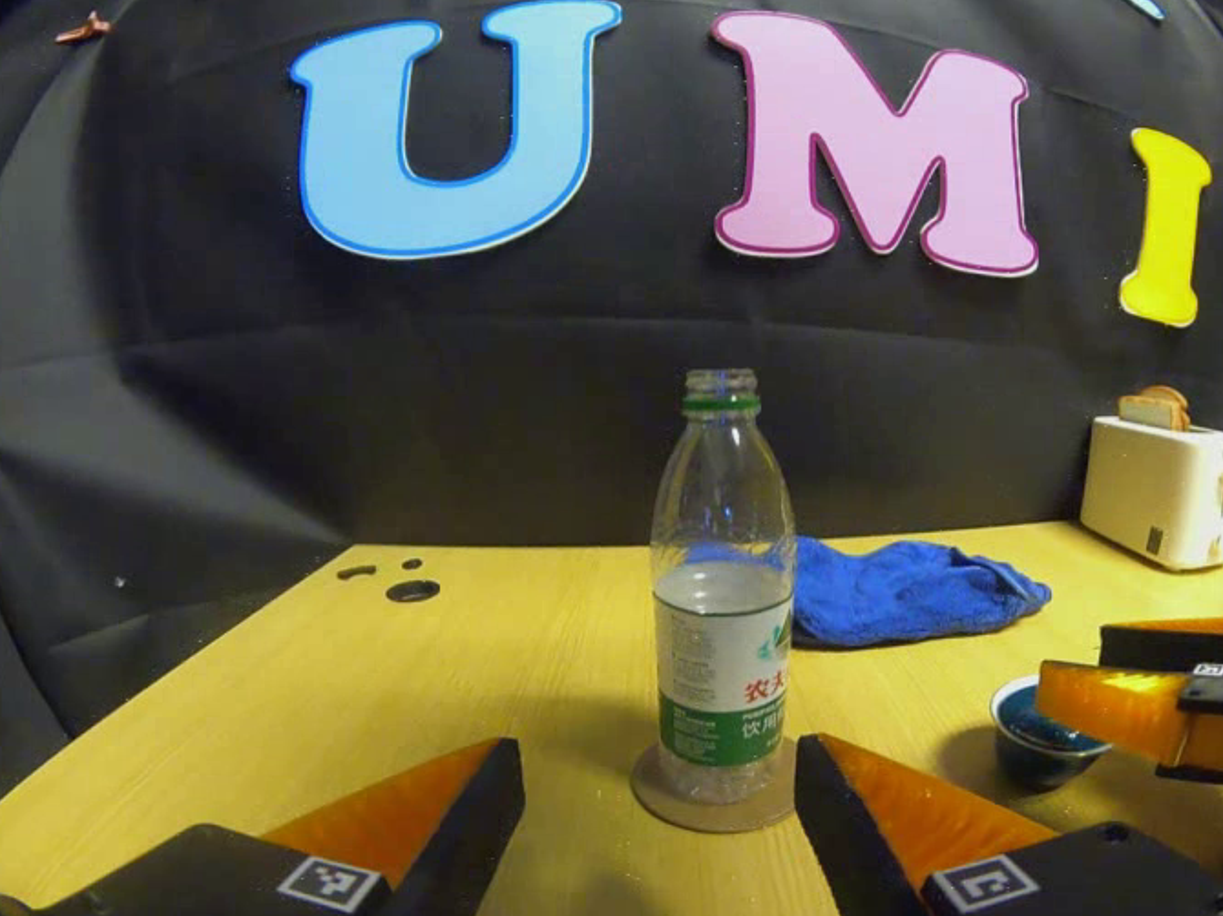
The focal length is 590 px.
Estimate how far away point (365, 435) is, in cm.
54.1
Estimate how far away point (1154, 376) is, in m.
0.540
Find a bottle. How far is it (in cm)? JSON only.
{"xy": [721, 511], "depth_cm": 20.7}
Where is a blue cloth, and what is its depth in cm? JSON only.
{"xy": [908, 593], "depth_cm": 43.1}
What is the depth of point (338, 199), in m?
0.422
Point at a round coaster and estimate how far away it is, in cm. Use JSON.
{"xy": [721, 818], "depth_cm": 23.2}
